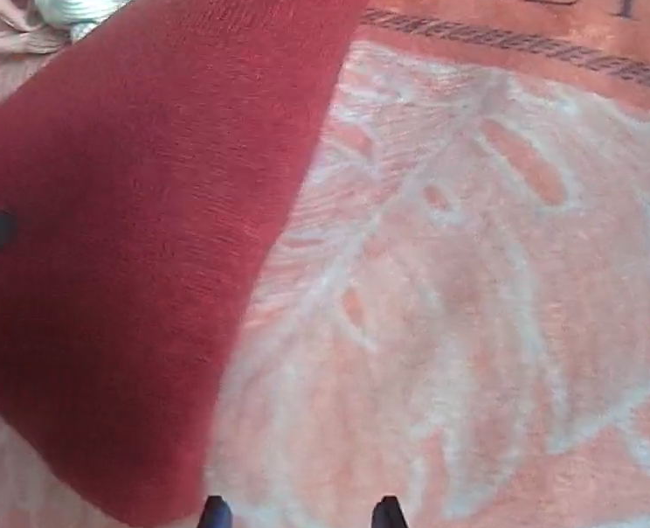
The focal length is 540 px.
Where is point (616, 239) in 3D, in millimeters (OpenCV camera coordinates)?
(96, -12, 160)

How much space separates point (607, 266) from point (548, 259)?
0.020 meters

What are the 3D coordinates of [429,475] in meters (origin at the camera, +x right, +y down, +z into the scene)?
(0.033, 0.064, 0.154)

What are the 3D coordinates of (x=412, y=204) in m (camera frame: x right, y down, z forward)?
(0.033, -0.023, 0.201)

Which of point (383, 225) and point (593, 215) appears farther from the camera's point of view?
point (383, 225)

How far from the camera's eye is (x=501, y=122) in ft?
0.653

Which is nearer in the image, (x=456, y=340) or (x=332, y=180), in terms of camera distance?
(x=456, y=340)

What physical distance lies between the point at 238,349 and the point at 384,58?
0.496 ft

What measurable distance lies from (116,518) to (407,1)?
28.3 cm

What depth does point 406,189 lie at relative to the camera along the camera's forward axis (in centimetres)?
20.5

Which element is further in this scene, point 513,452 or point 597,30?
point 597,30

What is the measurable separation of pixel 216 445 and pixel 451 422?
90 millimetres

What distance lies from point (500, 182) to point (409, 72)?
0.076m

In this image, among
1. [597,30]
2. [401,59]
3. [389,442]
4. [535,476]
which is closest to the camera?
[535,476]

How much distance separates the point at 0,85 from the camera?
52.1 centimetres

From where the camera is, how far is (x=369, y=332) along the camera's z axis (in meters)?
0.185

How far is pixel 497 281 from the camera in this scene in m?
0.173

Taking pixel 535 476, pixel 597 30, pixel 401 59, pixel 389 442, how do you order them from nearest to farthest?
1. pixel 535 476
2. pixel 389 442
3. pixel 597 30
4. pixel 401 59

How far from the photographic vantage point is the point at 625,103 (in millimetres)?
179

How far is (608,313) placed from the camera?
0.151 m

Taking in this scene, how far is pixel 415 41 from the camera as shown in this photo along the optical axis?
0.239 m

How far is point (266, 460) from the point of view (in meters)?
0.180

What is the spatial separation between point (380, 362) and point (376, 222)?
0.056 m
